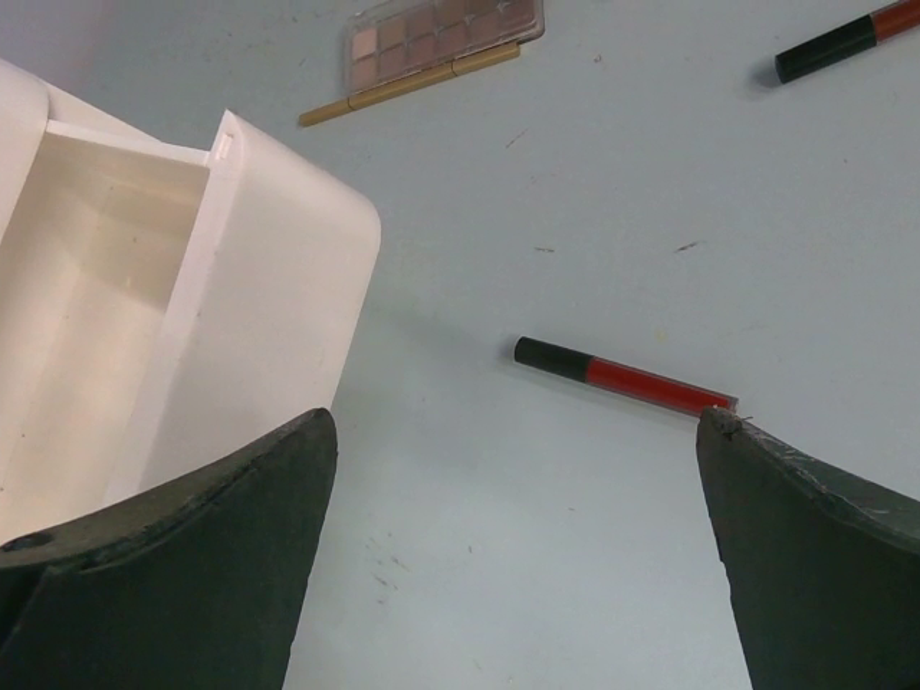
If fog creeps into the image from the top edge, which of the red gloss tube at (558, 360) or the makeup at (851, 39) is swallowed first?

the makeup

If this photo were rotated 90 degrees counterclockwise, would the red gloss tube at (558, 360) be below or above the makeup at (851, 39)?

below

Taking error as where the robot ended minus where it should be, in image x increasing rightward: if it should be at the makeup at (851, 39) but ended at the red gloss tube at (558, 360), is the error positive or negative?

negative

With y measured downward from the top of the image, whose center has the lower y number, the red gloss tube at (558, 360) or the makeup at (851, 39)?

the makeup

